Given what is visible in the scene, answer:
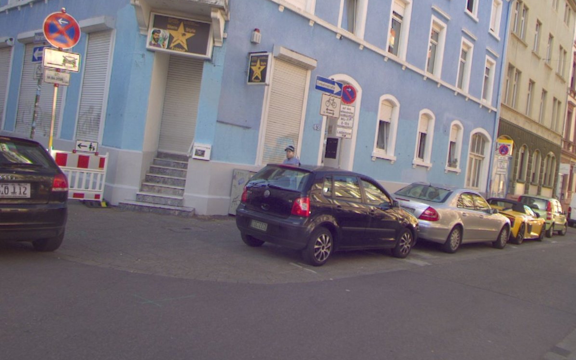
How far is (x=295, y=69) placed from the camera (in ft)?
40.0

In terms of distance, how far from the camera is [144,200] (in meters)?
10.5

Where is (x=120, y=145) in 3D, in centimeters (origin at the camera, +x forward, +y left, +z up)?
(1071, 362, 75)

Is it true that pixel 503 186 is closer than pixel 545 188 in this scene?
Yes

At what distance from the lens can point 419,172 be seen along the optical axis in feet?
57.6

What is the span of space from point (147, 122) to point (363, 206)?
5479mm

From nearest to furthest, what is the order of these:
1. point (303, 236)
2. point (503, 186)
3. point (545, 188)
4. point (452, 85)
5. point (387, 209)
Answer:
point (303, 236), point (387, 209), point (452, 85), point (503, 186), point (545, 188)

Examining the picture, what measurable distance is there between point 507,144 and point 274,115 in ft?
49.9

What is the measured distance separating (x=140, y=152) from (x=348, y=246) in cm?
543

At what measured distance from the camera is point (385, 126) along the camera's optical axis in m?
16.2

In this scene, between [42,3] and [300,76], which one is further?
[42,3]

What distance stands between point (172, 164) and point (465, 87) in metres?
13.8

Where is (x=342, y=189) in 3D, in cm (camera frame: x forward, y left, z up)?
(802, -92, -16)

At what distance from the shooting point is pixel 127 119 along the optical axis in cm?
1064

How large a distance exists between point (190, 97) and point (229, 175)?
7.43 feet

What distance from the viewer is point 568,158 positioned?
1318 inches

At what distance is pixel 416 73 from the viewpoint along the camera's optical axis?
54.3 feet

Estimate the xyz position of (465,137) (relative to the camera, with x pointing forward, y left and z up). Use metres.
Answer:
(20.22, -7.78, 1.77)

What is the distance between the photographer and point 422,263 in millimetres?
9025

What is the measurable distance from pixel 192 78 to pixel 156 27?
1.68 m

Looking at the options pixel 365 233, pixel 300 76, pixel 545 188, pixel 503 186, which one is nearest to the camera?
pixel 365 233

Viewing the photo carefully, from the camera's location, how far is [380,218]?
26.6 ft
